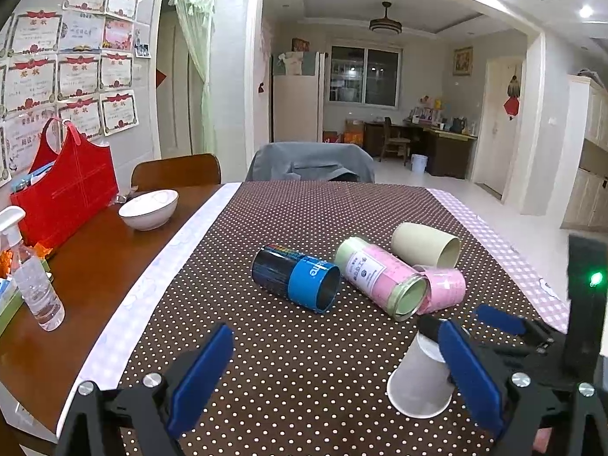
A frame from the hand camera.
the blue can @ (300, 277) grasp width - 60 mm
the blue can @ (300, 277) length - 122 mm
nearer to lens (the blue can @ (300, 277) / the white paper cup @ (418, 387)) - The white paper cup
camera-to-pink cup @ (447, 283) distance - 327 mm
